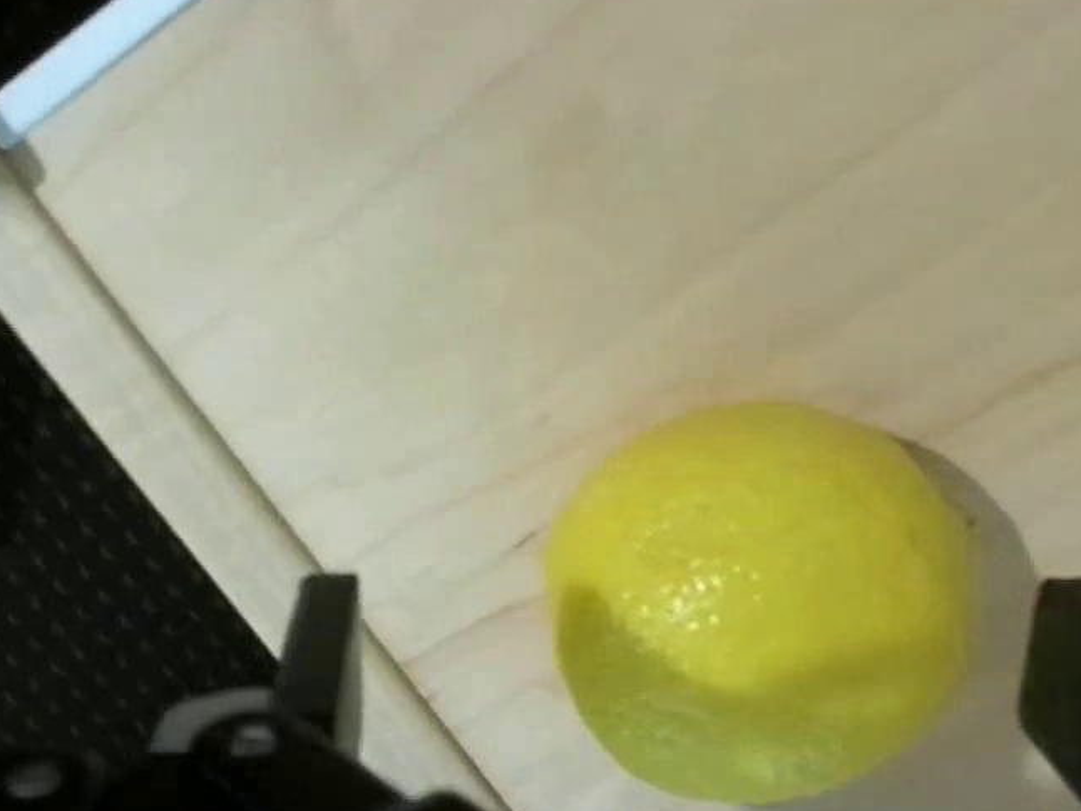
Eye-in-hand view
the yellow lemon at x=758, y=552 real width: 7 cm
